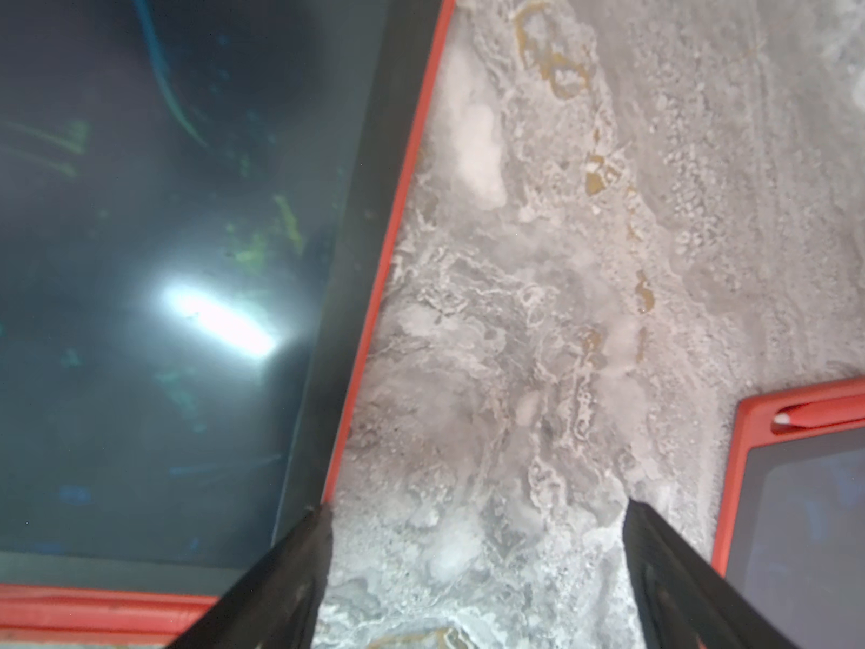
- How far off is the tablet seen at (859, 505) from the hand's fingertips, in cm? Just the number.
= 15.7
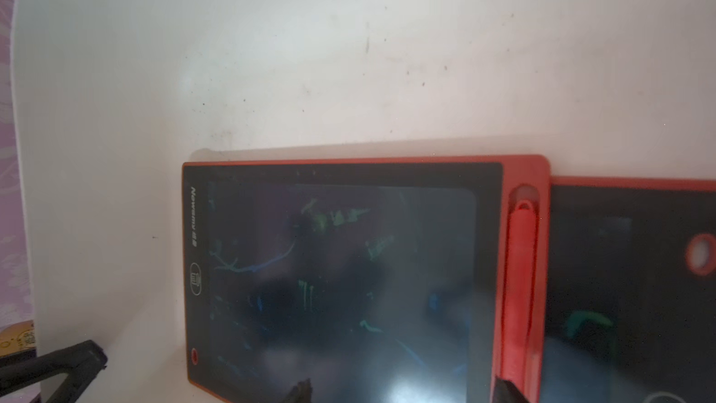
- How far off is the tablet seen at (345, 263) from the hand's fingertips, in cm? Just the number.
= 7.0
